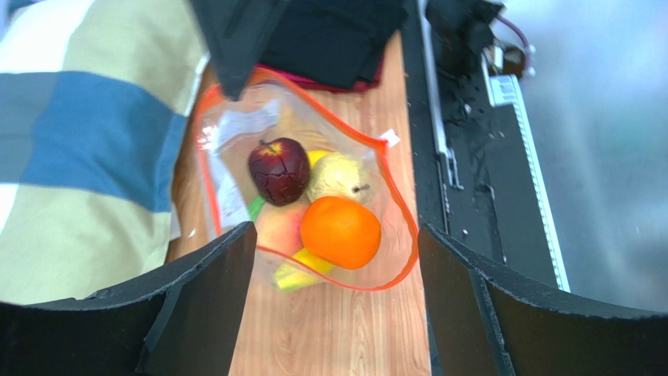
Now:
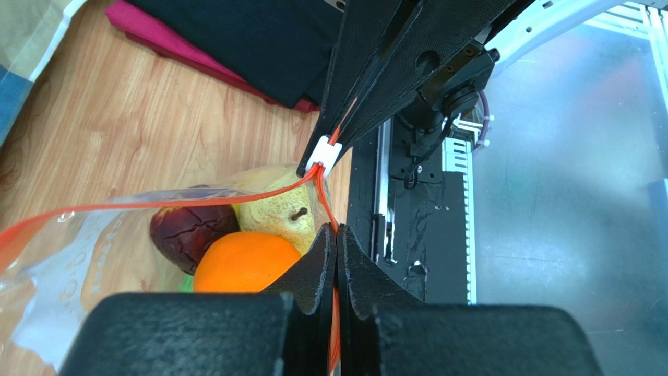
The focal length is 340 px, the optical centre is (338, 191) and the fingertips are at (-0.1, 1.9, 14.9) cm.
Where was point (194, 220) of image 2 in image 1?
[282, 168]
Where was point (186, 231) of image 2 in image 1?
[274, 174]
